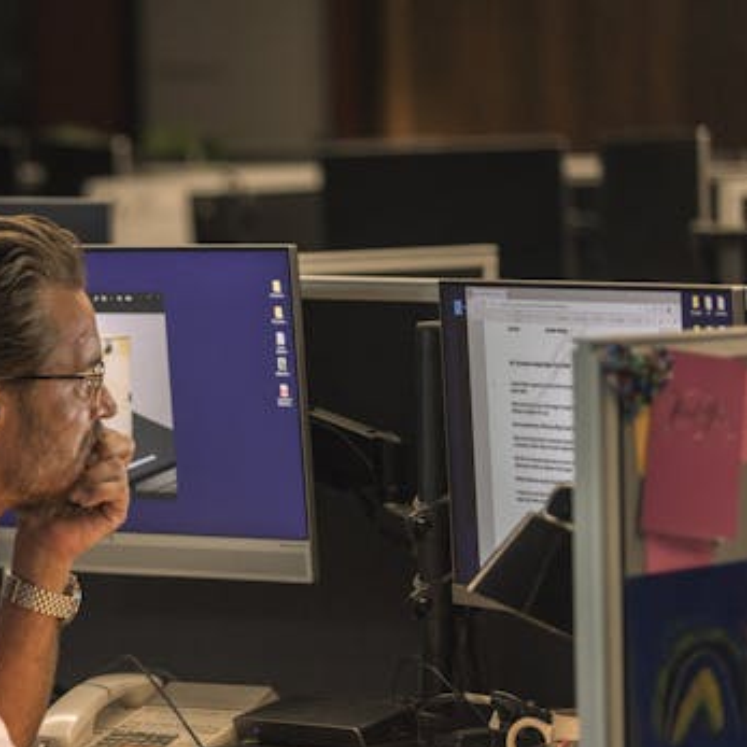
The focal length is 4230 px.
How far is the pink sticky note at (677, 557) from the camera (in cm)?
313.9
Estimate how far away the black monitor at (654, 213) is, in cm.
926.5
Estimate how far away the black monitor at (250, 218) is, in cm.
889.1
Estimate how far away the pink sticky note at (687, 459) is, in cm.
313.0
